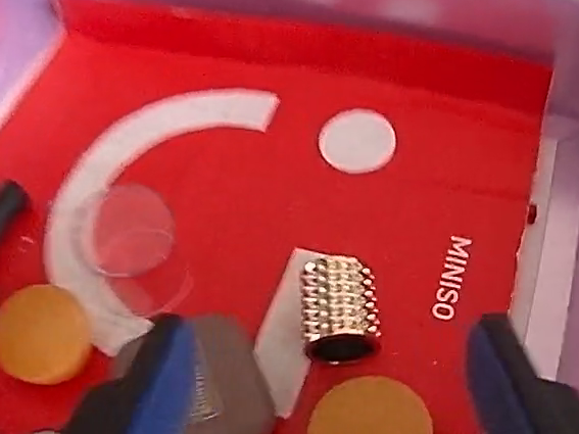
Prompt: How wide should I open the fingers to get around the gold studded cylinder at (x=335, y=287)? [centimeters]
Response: Best guess: 2.4 centimeters.

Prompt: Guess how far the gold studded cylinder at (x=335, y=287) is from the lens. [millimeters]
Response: It's about 199 millimeters away.

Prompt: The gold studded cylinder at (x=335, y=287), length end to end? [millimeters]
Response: Estimated 35 millimeters.

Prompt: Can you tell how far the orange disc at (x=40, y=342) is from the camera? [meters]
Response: I'd estimate 0.197 meters.

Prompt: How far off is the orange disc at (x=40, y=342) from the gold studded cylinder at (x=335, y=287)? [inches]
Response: The distance is about 4.1 inches.

